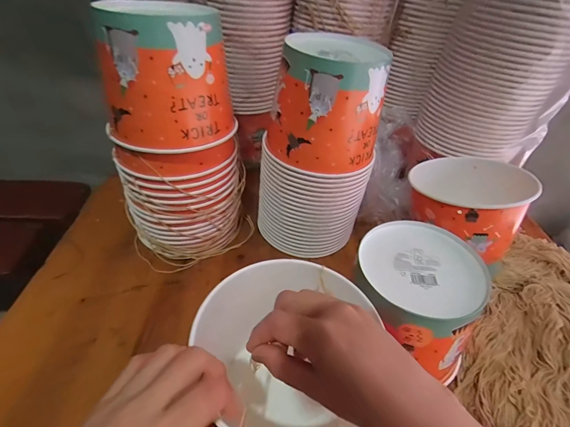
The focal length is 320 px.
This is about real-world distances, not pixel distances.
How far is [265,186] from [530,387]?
41.4cm

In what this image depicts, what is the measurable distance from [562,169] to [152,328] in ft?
4.702

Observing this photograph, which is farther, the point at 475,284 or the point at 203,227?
the point at 203,227

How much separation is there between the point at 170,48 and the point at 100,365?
0.359 m

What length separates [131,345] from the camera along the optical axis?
0.391 meters

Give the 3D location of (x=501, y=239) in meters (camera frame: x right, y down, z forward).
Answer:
(0.289, 0.034, 0.423)

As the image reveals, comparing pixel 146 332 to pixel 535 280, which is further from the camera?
pixel 535 280

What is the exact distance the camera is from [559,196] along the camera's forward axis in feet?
4.105

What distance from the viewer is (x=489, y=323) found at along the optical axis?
400mm

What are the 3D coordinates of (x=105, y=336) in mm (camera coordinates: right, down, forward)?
(-222, 152, 393)

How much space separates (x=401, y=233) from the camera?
14.47 inches

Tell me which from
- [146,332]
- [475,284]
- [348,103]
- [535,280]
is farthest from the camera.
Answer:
[535,280]

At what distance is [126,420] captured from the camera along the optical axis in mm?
169

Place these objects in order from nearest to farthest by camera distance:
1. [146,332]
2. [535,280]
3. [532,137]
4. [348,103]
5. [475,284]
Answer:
[475,284], [348,103], [146,332], [535,280], [532,137]

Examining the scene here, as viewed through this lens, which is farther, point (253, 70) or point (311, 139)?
point (253, 70)

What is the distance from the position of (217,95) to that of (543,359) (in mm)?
497

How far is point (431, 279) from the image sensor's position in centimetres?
32.7

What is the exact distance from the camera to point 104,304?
1.386 feet

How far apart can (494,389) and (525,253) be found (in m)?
0.259

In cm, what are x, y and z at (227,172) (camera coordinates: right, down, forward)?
(-8.2, -5.9, 45.0)

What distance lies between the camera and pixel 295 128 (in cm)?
38.9

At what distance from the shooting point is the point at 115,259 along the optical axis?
0.476 metres

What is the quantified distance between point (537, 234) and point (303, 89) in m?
0.563
